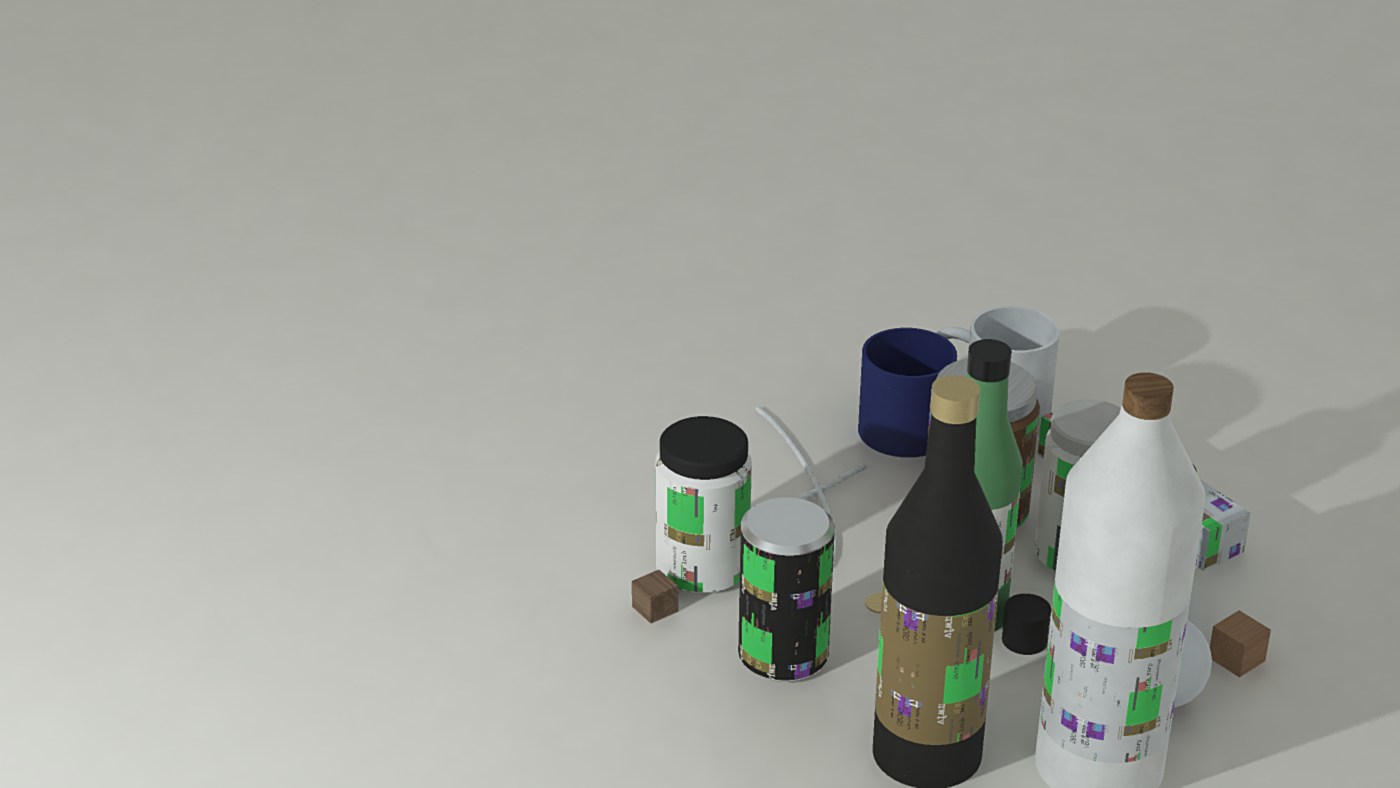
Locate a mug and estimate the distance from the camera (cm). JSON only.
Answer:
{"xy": [900, 388], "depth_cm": 191.1}

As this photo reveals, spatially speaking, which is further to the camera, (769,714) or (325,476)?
(325,476)

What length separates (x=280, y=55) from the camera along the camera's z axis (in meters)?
2.58

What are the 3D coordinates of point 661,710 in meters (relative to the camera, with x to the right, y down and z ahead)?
(-0.027, 0.224, 1.681)

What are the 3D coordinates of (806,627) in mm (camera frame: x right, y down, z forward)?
(75, 165, 1679)

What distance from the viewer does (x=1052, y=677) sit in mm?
1578

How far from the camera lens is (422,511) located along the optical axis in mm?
1879

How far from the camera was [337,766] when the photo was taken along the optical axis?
1630mm

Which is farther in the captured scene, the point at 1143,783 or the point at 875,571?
the point at 875,571

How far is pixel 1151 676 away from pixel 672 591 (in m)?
0.38

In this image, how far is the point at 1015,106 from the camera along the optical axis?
2490 mm

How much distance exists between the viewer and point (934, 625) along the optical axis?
153.7 cm

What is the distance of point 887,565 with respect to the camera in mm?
1546

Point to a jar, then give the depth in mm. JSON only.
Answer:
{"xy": [701, 502], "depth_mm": 1740}

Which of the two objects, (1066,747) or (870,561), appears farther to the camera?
(870,561)

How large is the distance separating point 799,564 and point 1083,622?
21.5 centimetres

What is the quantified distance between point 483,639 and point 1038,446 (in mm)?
500

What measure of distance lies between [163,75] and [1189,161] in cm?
108.2

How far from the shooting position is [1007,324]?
78.20 inches
